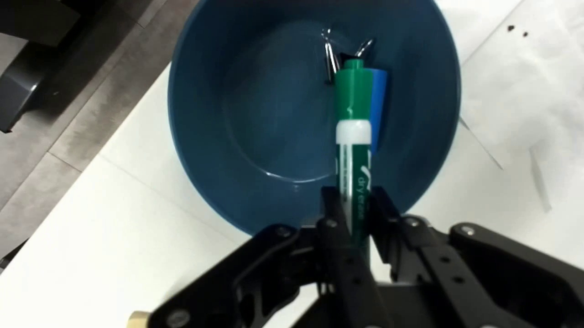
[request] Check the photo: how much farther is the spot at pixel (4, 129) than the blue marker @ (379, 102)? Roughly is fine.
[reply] about 618 millimetres
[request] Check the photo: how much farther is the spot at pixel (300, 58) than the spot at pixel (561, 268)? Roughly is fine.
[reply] about 140 millimetres
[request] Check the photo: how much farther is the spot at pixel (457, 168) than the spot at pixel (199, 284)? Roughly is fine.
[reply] about 206 millimetres
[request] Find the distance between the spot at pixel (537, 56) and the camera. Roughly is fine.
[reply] about 291 millimetres
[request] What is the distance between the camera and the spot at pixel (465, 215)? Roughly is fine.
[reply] about 315 millimetres
